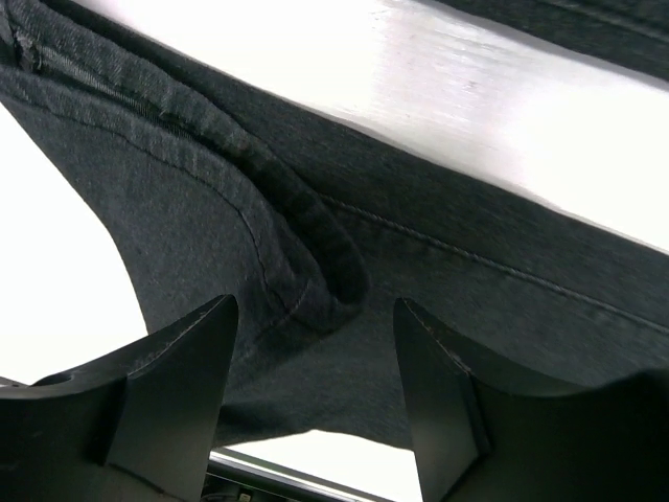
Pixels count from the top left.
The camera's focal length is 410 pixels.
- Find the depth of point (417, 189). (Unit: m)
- The camera is 0.168m from point (417, 189).
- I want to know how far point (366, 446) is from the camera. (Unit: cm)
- Roughly 25.8cm.
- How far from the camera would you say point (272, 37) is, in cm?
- 15.1cm or so.
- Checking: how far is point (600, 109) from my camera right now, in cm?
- 14.4cm.
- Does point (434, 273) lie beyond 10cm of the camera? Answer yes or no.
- yes
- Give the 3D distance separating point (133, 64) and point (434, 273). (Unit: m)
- That's roughly 0.150m.
